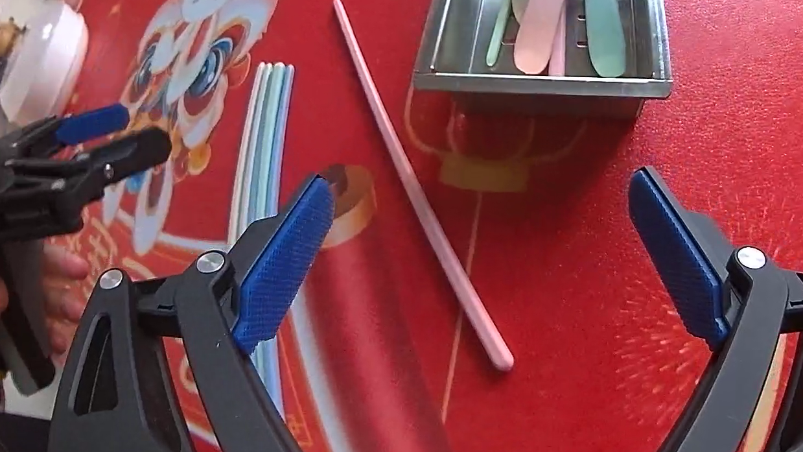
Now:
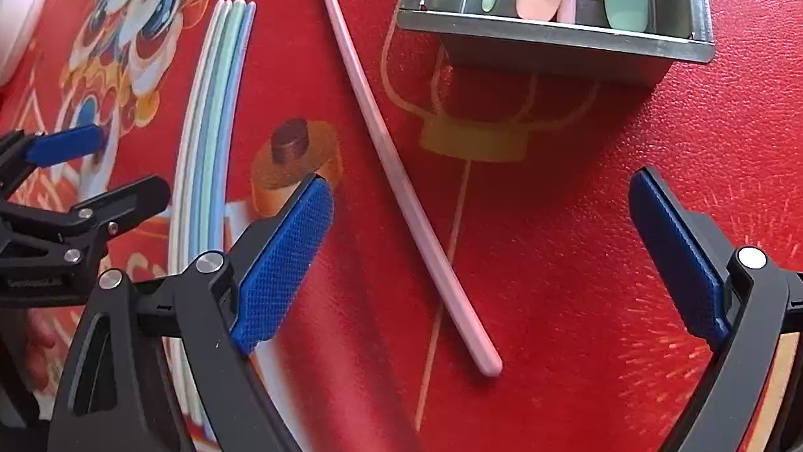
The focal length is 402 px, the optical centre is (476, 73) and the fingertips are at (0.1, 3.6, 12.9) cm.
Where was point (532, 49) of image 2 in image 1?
[524, 99]
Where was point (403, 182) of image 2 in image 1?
[427, 211]
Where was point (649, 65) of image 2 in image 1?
[624, 104]
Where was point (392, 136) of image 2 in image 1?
[416, 175]
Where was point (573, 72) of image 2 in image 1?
[564, 114]
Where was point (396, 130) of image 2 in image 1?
[420, 169]
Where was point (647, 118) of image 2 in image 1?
[630, 146]
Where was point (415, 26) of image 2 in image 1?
[427, 86]
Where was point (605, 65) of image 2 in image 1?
[587, 107]
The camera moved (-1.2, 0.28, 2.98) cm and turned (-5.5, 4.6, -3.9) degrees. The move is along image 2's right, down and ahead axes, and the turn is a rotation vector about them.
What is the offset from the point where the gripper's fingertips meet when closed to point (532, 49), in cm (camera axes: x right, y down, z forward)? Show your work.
In image 1: (524, 99)
Lens distortion: small
Without the rotation = (524, 99) rotated by (5.5, -4.6, 3.9) degrees = (491, 62)
Disparity in x = 491 − 532 = -41 px
Pixels from centre = 491 − 476 = 15 px
Depth = (focal length × move right − pixels from centre × move ahead) / disparity = (402 × (-1.2) − 15 × 2.98) / (-41) = (-482.4 − 44.7) / (-41) = -527.1 / (-41) = 12.9 cm
Right of the camera = (x − centre x) × depth / focal length = (532 − 476) × 12.9 / 402 = 1.8 cm
Down from the camera = (y − centre y) × depth / focal length = (49 − 73) × 12.9 / 402 = -0.8 cm
Offset = (right, down, depth) − fingertips = (1.8, -0.8, 12.9) − (0.1, 3.6, 12.9) = (1.7, -4.4, 0.0) cm
Would the fingertips close on that exact spot? no
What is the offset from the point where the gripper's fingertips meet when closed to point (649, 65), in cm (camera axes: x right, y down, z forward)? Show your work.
In image 1: (624, 104)
Lens distortion: small
Without the rotation = (624, 104) rotated by (5.5, -4.6, 3.9) degrees = (587, 74)
Disparity in x = 587 − 649 = -62 px
Pixels from centre = 587 − 476 = 111 px
Depth = (focal length × move right − pixels from centre × move ahead) / disparity = (402 × (-1.2) − 111 × 2.98) / (-62) = (-482.4 − 330.78) / (-62) = -813.18 / (-62) = 13.1 cm
Right of the camera ≈ 6.0 cm
Down from the camera ≈ -0.3 cm
Offset = (right, down, depth) − fingertips = (6.0, -0.3, 13.1) − (0.1, 3.6, 12.9) = (5.9, -3.9, 0.2) cm
Would the fingertips close on that exact spot? no
